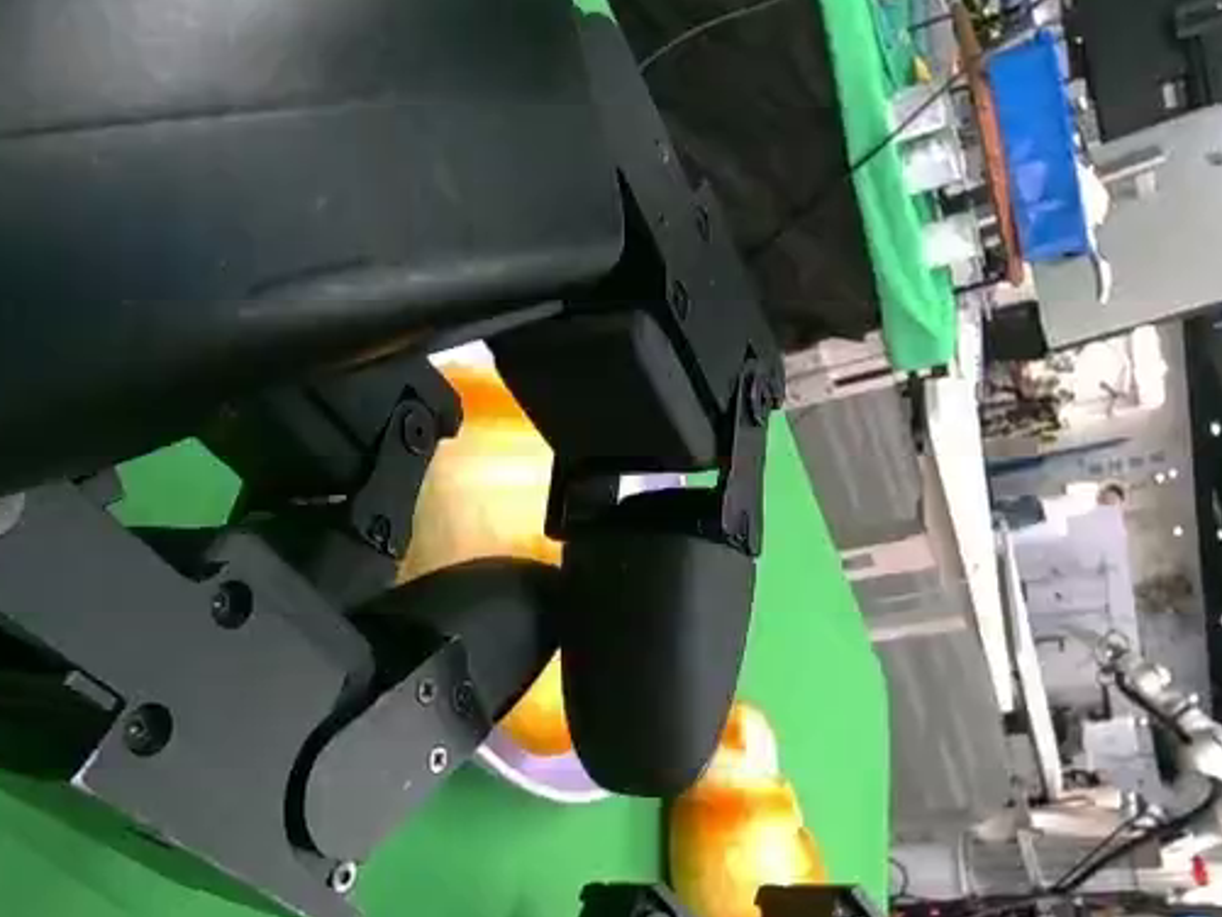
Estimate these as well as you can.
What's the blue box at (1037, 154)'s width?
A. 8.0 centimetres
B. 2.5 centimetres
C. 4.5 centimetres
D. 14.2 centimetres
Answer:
A
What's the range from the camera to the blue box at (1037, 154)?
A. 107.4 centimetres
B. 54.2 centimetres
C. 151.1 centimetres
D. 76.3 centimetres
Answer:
A
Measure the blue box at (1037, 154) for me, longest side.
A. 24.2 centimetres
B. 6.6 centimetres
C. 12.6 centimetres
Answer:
A
